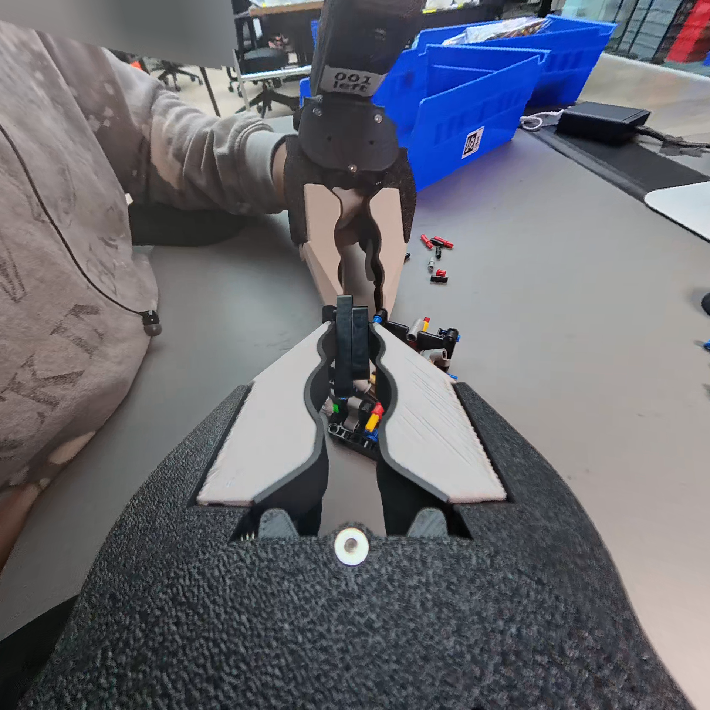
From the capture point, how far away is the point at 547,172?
0.410 metres

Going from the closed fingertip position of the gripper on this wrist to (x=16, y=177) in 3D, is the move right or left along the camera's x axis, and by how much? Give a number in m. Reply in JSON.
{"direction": "left", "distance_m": 0.217}

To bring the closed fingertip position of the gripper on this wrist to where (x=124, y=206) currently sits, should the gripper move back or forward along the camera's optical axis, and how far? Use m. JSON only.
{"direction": "forward", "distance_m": 0.149}

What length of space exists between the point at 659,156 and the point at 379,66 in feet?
1.611

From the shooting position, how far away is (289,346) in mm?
250

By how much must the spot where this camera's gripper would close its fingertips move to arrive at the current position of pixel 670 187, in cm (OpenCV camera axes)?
(37.6, -18.5, 20.3)

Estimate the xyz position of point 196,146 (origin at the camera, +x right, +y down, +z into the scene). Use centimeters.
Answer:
(-16.0, -21.0, 30.0)

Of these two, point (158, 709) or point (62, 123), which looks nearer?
point (158, 709)

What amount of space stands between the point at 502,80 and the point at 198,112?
1.207ft

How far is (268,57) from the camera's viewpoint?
2.511 m

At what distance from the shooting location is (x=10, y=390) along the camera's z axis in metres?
0.173

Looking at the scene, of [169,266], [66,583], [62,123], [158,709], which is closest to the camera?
[158,709]

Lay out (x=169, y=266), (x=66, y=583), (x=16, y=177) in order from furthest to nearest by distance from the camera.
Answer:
1. (x=169, y=266)
2. (x=16, y=177)
3. (x=66, y=583)

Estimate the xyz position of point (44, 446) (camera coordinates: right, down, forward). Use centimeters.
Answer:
(-20.1, 5.9, 19.2)

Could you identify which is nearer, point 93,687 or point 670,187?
point 93,687

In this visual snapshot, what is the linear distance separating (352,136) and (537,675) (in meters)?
0.261

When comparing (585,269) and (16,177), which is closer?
(16,177)

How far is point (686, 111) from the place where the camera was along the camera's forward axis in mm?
2373

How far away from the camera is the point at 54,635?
130 mm

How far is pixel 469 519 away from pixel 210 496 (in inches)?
2.13

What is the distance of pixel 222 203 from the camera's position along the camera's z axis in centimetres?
33.4

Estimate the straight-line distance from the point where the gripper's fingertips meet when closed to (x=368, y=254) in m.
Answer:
0.121

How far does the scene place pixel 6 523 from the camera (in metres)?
0.181

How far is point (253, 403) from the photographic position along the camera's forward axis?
0.286 feet

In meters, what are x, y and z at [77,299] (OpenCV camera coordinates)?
(-0.203, -0.041, 0.218)

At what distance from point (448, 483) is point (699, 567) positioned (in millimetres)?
180

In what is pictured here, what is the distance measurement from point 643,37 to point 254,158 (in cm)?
584.8
